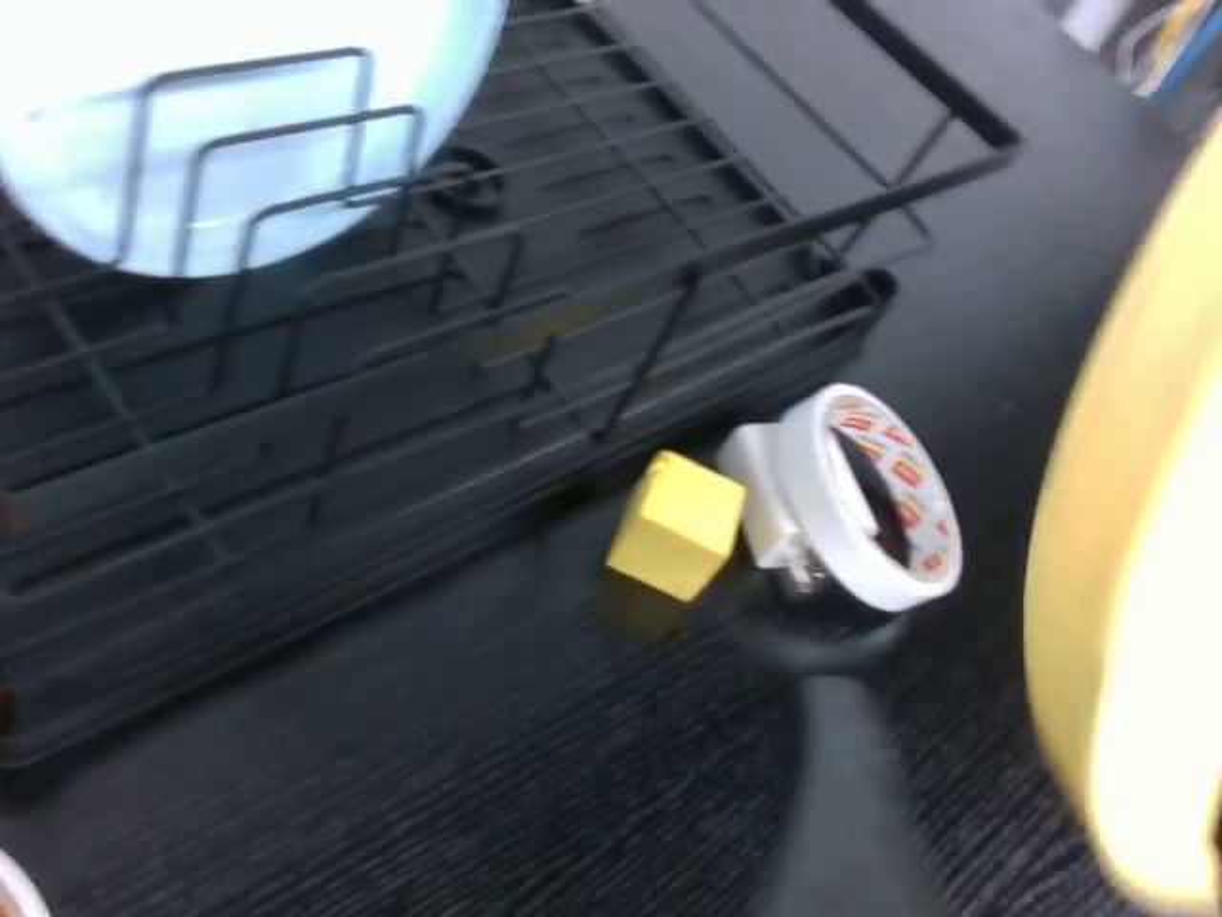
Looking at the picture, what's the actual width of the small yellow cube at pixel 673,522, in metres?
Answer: 0.043
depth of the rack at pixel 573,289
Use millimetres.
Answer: 537
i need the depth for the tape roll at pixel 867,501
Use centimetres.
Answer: 51.0
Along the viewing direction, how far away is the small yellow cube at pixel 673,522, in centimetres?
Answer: 42.9
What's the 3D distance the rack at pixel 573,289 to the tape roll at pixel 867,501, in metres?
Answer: 0.166
